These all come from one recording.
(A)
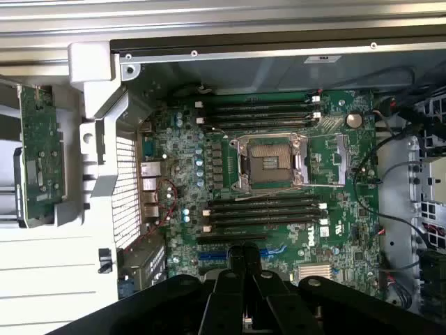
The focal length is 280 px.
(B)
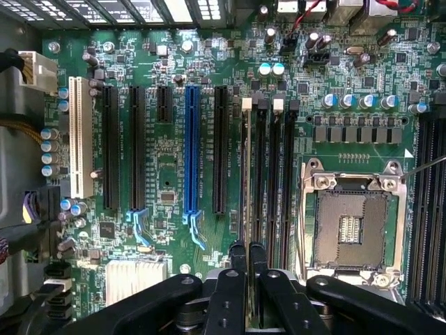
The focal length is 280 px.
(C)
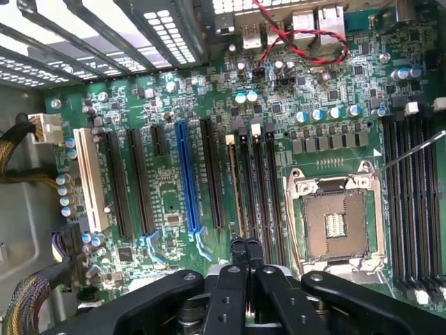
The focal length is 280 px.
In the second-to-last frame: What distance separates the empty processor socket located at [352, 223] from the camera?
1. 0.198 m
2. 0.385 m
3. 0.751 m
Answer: 1
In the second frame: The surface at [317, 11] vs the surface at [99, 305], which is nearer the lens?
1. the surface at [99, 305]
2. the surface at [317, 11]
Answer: 2
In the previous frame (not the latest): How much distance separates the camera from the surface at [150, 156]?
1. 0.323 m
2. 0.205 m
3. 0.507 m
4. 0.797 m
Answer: 2
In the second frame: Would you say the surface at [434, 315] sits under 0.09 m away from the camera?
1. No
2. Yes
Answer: 1
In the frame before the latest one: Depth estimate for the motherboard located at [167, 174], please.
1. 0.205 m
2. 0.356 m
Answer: 1
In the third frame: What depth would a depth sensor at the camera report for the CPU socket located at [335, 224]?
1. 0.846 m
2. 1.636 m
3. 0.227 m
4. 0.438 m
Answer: 3
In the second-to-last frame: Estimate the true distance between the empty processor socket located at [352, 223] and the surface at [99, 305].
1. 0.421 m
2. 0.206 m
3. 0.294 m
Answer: 2
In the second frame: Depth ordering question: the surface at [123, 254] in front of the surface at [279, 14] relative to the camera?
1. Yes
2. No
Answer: 2
